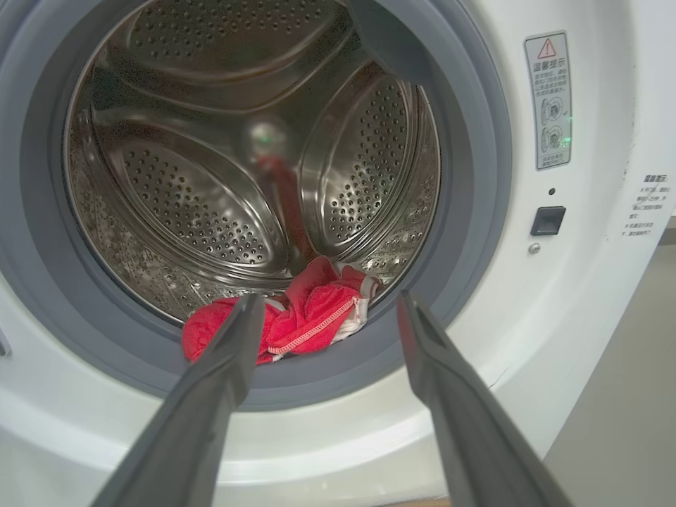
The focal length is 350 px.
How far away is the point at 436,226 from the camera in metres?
0.279

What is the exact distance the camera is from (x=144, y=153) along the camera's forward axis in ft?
1.575

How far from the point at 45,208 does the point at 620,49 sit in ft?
1.159

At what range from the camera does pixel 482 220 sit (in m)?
0.237

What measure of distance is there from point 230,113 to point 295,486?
18.00 inches

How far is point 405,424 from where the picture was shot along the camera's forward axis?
0.327m

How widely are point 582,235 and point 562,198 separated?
0.035 meters

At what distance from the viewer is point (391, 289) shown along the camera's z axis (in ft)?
1.110

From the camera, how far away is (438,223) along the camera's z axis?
277 mm

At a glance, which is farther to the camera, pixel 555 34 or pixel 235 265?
pixel 235 265

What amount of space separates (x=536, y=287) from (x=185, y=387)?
0.283m

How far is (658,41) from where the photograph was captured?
18.0 centimetres

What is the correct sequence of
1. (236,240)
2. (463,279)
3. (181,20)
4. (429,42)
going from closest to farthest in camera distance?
(429,42)
(463,279)
(181,20)
(236,240)

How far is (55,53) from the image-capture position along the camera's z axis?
149 mm

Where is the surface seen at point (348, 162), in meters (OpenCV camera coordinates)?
(0.016, -0.143, 0.533)

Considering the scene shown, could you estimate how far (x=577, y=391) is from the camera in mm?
332

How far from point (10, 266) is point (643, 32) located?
384 millimetres

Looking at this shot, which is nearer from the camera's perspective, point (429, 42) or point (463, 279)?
point (429, 42)

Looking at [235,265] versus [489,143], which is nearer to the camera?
[489,143]

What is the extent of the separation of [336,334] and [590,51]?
11.07 inches

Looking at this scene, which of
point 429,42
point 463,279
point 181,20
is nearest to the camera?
point 429,42

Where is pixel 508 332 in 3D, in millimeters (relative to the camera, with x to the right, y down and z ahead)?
(146, 67, 297)

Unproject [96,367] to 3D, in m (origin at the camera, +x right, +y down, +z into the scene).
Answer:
(-0.174, 0.083, 0.240)
